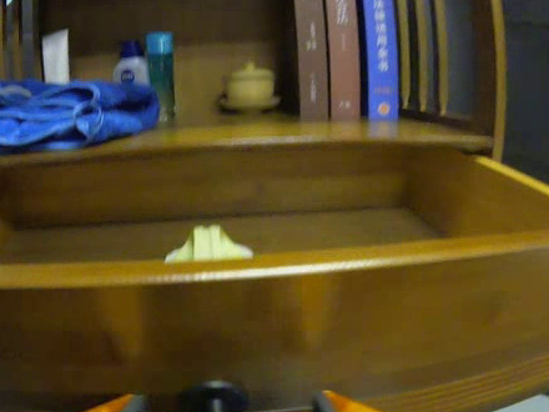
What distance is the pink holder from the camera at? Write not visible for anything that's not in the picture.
not visible
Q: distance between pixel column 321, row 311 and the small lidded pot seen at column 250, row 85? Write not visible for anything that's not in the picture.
roughly 46.2 centimeters
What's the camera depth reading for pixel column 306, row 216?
roughly 44.1 centimeters
